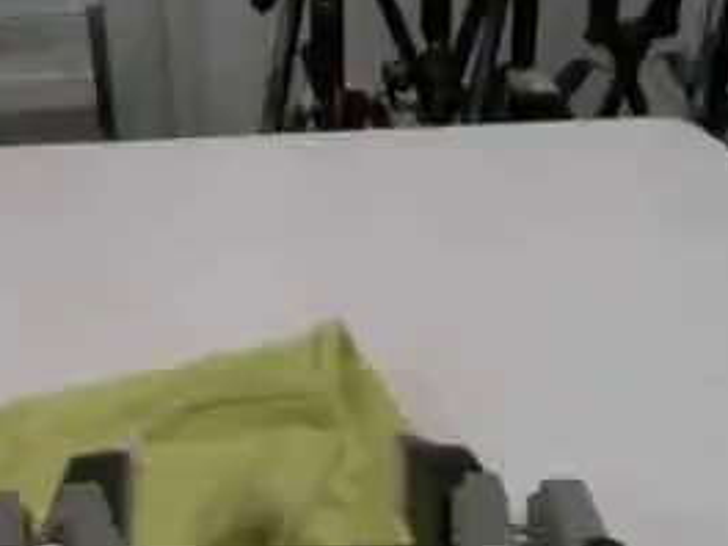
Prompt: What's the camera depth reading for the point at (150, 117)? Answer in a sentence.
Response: The distance from the camera to the point at (150, 117) is 46.3 inches.

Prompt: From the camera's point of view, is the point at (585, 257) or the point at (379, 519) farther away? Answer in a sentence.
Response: As for the point at (379, 519) and the point at (585, 257), the farther away is the point at (585, 257).

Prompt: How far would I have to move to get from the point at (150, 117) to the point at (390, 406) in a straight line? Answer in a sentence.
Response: From the point at (150, 117) to the point at (390, 406) it is 37.2 inches.

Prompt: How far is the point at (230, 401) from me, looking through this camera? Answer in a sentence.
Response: The depth of the point at (230, 401) is 12.2 inches.

